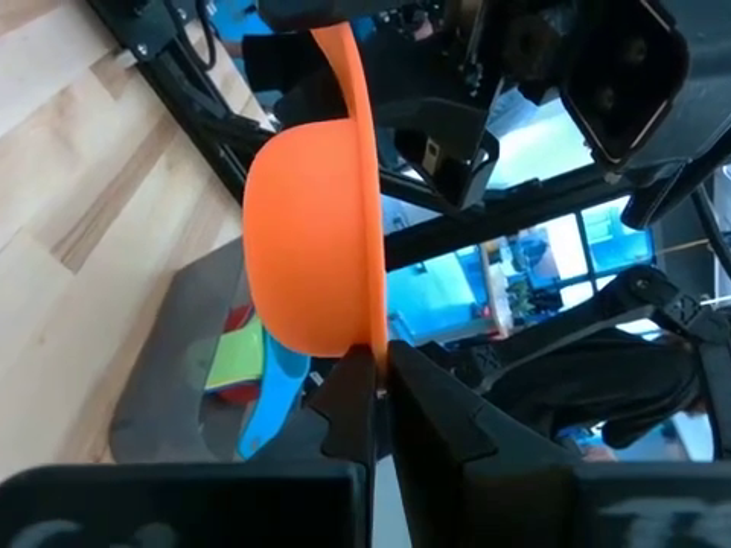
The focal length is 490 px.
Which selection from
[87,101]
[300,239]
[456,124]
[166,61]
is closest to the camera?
[300,239]

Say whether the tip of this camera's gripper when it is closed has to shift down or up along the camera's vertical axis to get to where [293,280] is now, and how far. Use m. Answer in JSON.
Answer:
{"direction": "up", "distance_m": 0.019}

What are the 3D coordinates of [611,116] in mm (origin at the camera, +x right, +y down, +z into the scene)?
(84, -54, 175)

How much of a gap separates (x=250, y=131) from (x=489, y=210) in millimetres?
258

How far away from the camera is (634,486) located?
36 millimetres

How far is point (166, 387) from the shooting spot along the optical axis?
1.003 ft

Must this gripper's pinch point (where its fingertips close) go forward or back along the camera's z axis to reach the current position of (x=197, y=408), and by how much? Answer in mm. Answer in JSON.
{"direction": "forward", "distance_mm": 173}

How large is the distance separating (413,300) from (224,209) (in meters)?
3.357

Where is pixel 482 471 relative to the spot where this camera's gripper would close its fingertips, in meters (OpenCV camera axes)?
(0.010, 0.002, -0.053)

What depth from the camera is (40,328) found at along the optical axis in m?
0.281

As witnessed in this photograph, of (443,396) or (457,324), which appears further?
(457,324)

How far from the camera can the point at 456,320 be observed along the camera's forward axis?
150.50 inches

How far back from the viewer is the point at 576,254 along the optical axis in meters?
3.877

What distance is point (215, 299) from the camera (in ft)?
1.144

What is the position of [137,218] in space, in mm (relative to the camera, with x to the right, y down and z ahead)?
(-183, -45, 384)

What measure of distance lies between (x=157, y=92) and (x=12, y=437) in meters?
0.327

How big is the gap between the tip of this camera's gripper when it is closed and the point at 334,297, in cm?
1.9

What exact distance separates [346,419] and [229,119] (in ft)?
1.522

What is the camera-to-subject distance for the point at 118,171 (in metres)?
0.377

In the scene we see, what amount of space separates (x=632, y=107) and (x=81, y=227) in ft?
1.076

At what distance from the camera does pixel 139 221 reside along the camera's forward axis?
1.255 feet

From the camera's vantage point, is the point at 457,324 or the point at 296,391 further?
the point at 457,324

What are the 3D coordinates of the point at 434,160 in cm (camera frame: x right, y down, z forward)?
(3.1, -5.1, 22.4)

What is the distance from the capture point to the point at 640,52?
160mm

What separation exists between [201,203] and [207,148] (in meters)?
0.061

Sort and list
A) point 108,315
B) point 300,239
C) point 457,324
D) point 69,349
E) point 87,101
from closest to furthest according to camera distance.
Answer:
point 300,239
point 69,349
point 108,315
point 87,101
point 457,324

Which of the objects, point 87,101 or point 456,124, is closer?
point 456,124
